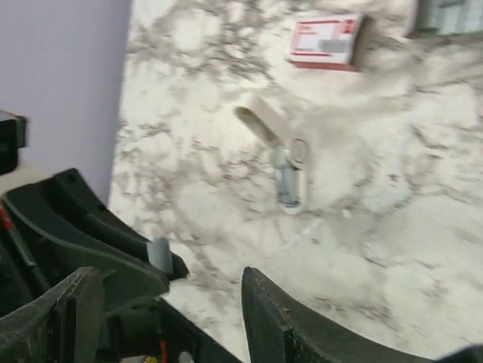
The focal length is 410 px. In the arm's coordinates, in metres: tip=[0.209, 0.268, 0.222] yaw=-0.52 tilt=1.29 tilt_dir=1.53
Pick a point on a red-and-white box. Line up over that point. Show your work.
Red-and-white box: pixel (323, 35)
Where the gripper would land: (456, 277)
Offset right in the image ≈ -0.066 m
Offset up in the image ≈ 0.192 m
Image right, in the arm's axes = (cos(yaw), sin(yaw)) = (cos(-0.52), sin(-0.52)) = (0.868, -0.497)
Image up, in the arm's axes = (-sin(yaw), cos(yaw)) = (0.497, 0.868)
Move = offset right · image right + offset up · image up = -0.066 · (0.868, -0.497) + 0.192 · (0.497, 0.868) = (0.038, 0.199) m
New position = tip + move = (0.209, 0.268) + (0.038, 0.199) = (0.247, 0.467) m
Length of the move = √(0.038² + 0.199²) = 0.203 m
Lined up already (within 0.02 m)? 0.203 ≥ 0.02, so no
